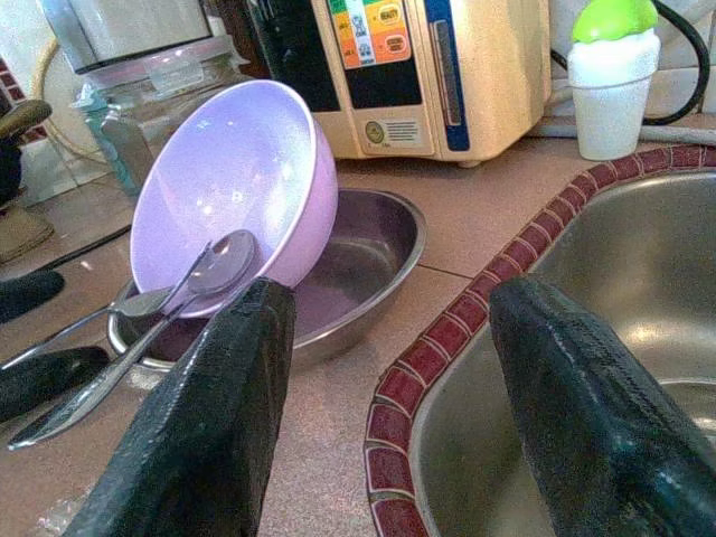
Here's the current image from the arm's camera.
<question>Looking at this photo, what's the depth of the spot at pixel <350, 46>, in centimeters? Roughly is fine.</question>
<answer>Looking through the camera, the spot at pixel <350, 46> is about 35 centimeters away.</answer>
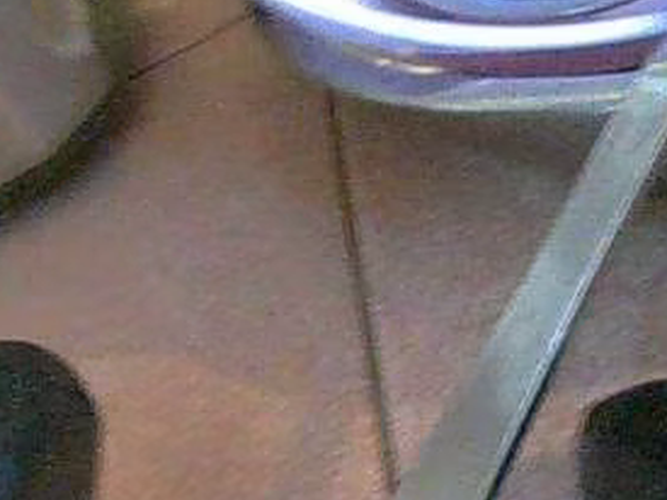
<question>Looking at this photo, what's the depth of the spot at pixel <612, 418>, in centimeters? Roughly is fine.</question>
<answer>Looking through the camera, the spot at pixel <612, 418> is about 10 centimeters away.</answer>
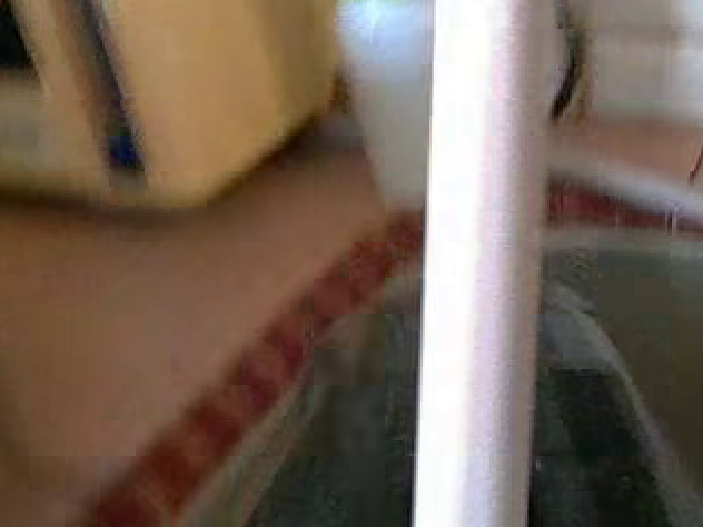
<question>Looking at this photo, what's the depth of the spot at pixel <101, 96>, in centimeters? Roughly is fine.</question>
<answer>Looking through the camera, the spot at pixel <101, 96> is about 30 centimeters away.</answer>
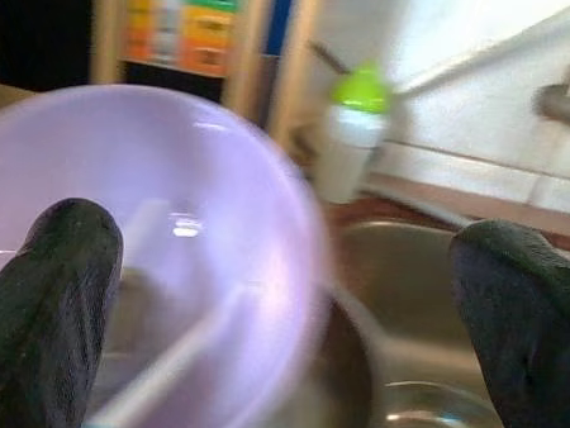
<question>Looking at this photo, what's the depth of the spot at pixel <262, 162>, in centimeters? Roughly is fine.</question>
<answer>Looking through the camera, the spot at pixel <262, 162> is about 21 centimeters away.</answer>
